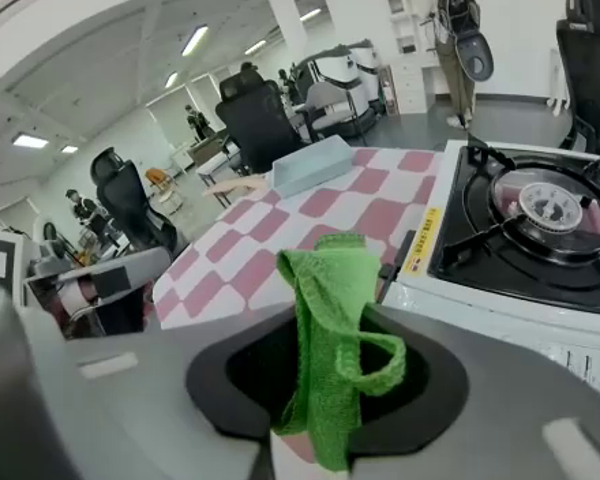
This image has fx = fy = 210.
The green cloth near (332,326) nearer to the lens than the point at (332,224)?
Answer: Yes
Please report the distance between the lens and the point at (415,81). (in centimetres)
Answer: Approximately 174.6 cm.
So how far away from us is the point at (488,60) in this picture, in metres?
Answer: 0.856 m, roughly.
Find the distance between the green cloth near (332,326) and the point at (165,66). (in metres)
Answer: roughly 5.745 m
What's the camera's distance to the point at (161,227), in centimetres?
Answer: Its depth is about 146.4 cm.
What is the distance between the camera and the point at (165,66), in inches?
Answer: 126.8 in.
